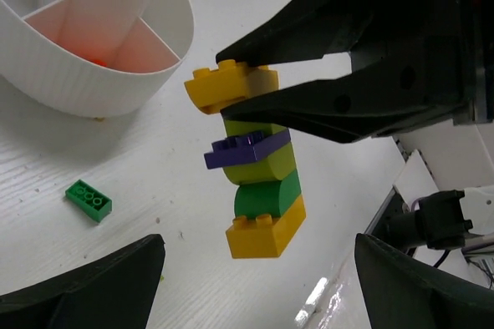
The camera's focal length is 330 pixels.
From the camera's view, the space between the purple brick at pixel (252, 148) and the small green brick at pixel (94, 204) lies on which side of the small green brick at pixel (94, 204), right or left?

right

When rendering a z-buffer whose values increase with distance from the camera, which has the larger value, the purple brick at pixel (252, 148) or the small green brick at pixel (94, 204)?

the small green brick

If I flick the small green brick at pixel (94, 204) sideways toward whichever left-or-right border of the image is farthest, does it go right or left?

right

